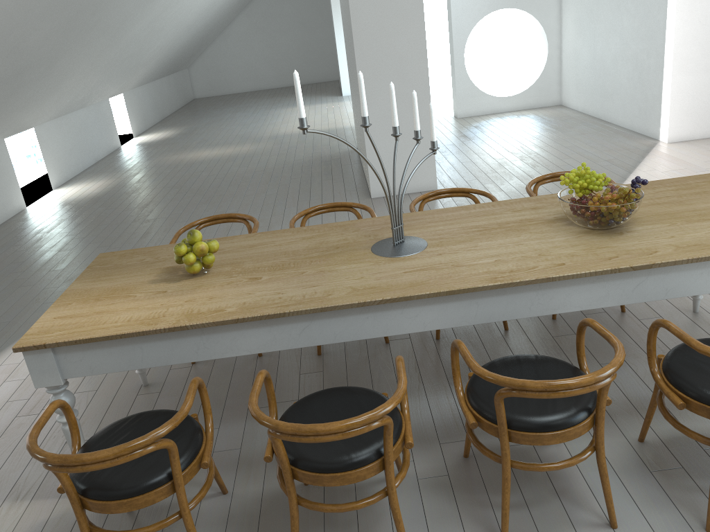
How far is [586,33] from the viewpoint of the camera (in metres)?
8.93

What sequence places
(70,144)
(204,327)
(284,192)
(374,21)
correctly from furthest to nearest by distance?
1. (70,144)
2. (284,192)
3. (374,21)
4. (204,327)

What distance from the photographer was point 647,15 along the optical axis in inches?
283

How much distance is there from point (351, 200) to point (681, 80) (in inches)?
155

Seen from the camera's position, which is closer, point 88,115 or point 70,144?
point 70,144

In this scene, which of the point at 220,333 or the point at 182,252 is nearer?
the point at 220,333

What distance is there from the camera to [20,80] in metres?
6.38

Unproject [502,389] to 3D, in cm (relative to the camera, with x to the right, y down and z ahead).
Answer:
(47, 45, 197)

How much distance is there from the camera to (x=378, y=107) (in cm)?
616

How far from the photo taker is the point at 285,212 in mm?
6383

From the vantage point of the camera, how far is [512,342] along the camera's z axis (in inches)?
137

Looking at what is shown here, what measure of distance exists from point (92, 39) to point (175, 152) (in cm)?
324

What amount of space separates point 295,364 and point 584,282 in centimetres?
175

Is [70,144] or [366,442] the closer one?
[366,442]

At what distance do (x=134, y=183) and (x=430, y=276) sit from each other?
7011mm

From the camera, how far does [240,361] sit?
3638mm

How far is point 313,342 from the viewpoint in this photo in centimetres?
247

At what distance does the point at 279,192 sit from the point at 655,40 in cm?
469

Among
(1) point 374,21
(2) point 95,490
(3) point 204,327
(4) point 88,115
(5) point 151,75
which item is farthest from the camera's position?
(5) point 151,75

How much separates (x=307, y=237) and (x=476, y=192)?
4.09ft

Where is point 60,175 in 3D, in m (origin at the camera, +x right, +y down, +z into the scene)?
(-4.35, -1.06, 9.07)

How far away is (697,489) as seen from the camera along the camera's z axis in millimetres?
2335

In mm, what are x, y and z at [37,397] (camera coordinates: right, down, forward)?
(-1831, 863, 3540)
